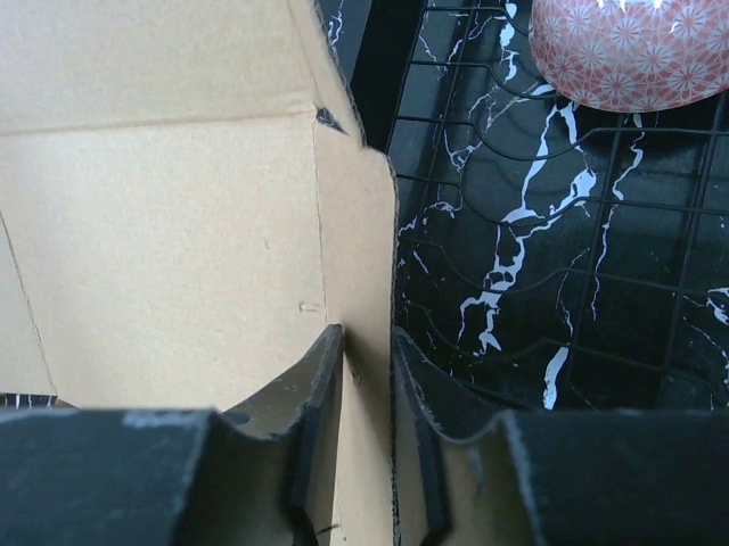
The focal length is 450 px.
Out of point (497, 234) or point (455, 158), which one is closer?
point (497, 234)

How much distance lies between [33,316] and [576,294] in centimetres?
32.1

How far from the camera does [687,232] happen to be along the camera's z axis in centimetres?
21.0

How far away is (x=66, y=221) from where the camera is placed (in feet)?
0.747

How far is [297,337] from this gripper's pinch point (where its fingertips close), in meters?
0.041

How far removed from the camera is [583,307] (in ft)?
0.742

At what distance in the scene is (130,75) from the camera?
0.172m

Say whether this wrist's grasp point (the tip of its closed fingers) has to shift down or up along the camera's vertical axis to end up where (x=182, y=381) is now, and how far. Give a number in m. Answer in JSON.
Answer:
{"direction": "down", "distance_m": 0.034}

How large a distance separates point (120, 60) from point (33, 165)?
0.314 ft

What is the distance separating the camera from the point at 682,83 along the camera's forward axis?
18.7 centimetres

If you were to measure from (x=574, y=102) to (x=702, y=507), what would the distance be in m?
0.260

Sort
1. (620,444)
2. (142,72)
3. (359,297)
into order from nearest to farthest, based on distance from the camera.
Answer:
(620,444), (359,297), (142,72)

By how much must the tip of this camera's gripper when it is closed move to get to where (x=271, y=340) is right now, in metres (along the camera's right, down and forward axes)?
(-0.039, 0.007, 0.040)

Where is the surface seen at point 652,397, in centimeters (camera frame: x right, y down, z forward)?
(13.2, 5.6, 20.6)

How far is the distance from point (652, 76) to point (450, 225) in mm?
121

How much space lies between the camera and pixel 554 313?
23.2 centimetres

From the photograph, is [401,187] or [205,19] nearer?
[205,19]

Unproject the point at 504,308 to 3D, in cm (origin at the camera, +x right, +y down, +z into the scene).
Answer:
(7.4, 1.7, 24.5)

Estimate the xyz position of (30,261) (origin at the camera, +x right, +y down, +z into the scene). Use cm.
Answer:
(-19.7, -1.0, 25.6)

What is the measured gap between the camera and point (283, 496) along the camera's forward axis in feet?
0.199

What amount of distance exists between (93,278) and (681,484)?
0.866ft

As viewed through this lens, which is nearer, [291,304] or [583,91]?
[291,304]

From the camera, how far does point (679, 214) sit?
0.701 feet

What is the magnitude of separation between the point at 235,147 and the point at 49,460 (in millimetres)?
150

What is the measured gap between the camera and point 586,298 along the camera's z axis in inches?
8.91

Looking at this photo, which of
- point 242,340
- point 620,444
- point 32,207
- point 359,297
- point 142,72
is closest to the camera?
point 620,444

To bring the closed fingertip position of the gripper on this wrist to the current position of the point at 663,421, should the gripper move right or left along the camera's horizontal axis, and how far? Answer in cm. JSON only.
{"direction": "right", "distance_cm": 2.4}
